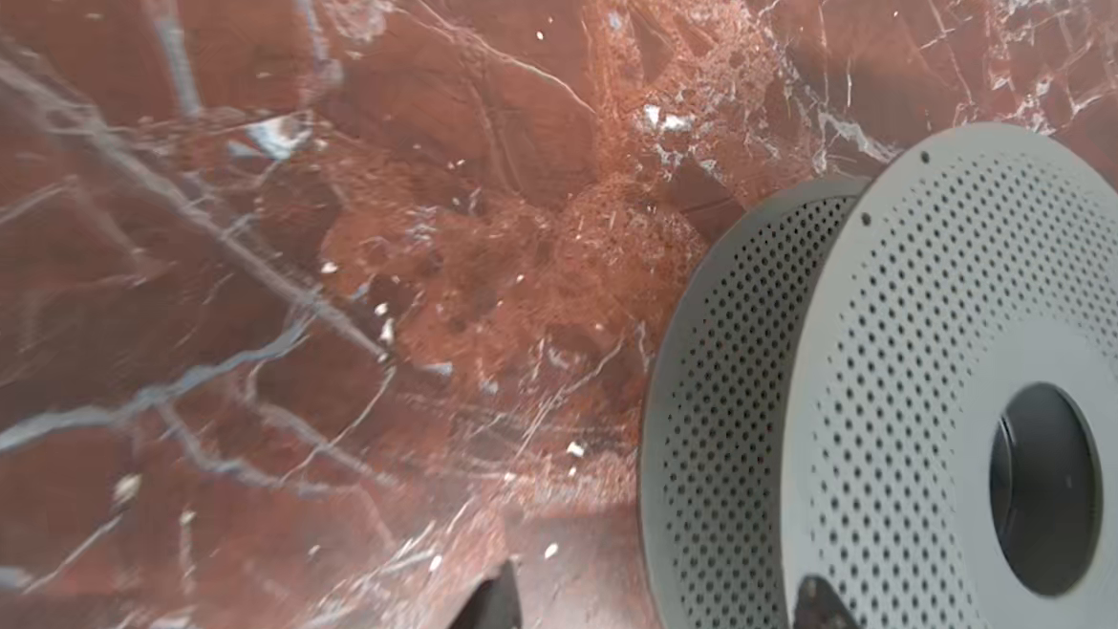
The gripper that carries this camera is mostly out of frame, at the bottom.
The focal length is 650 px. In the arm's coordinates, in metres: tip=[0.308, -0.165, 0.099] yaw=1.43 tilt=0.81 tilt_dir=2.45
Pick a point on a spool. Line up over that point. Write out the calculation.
Spool: at (931, 323)
Spot straight below the gripper: (484, 516)
Offset right in the image: about 0.096 m
Offset up in the image: about 0.046 m
Image right, in the arm's axes = (cos(yaw), sin(yaw)) = (cos(1.43), sin(1.43)) = (0.140, 0.990)
Image up, in the arm's axes = (-sin(yaw), cos(yaw)) = (-0.990, 0.140)
Move = offset right * image right + offset up * image up = 0.096 * (0.140, 0.990) + 0.046 * (-0.990, 0.140) = (-0.032, 0.101) m
Goal = tip + move = (0.308, -0.165) + (-0.032, 0.101) = (0.276, -0.064) m
Length of the move = sqrt((-0.032)^2 + 0.101^2) = 0.106 m
Already lined up (within 0.02 m)? 0.106 >= 0.02, so no
